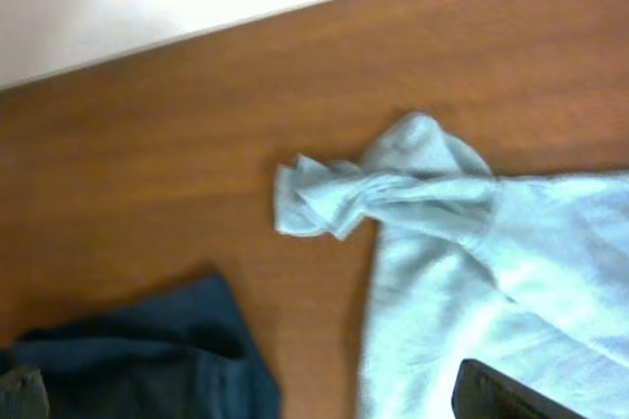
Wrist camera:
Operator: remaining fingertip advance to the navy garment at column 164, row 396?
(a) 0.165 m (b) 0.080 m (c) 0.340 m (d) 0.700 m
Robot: (a)
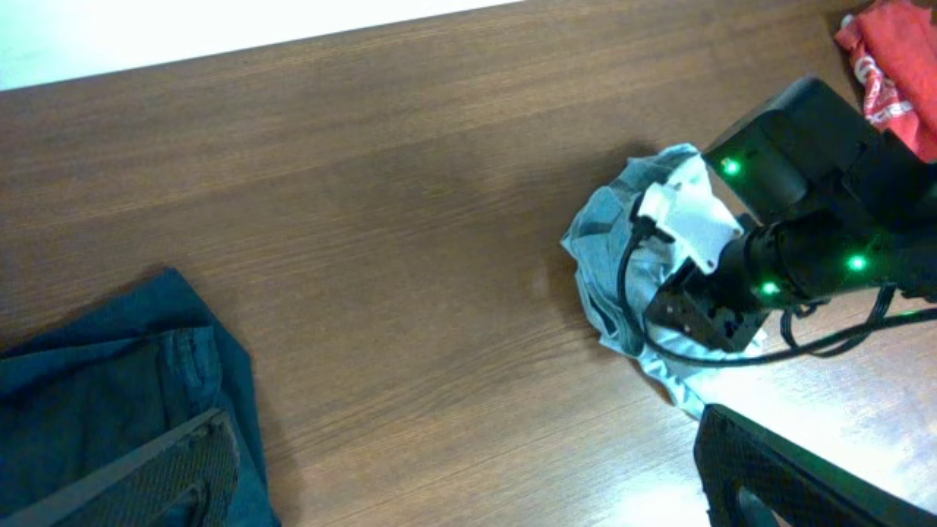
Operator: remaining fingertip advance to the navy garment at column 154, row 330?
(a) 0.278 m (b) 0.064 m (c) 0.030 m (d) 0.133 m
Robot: (a)
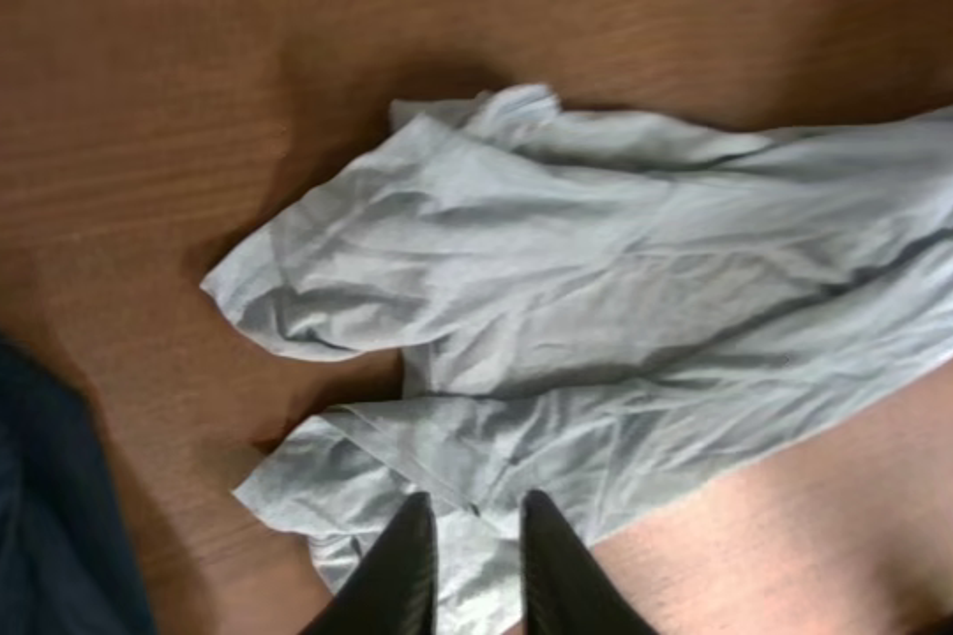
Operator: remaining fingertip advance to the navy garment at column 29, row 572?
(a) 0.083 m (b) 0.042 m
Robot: (a)
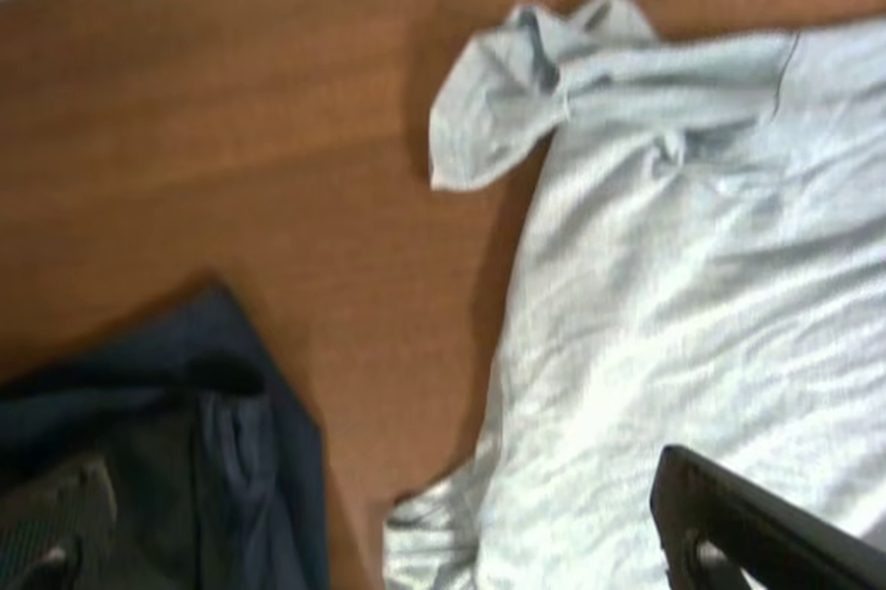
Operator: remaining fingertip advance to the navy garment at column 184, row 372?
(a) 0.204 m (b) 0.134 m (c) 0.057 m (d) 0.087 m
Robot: (a)
